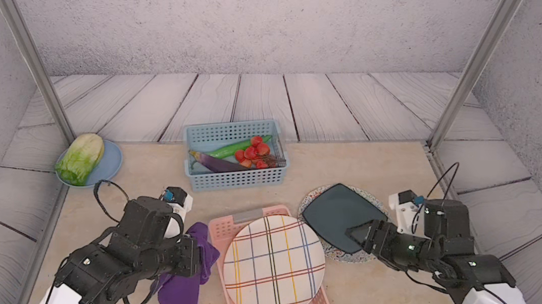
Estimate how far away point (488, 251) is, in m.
1.02
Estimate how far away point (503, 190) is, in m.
0.96
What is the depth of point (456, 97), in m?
1.11
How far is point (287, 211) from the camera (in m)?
0.97
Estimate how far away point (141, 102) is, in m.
1.15
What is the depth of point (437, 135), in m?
1.23
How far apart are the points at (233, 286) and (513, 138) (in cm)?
77.1
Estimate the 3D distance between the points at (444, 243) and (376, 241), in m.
0.13
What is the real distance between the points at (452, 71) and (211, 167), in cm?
73.9
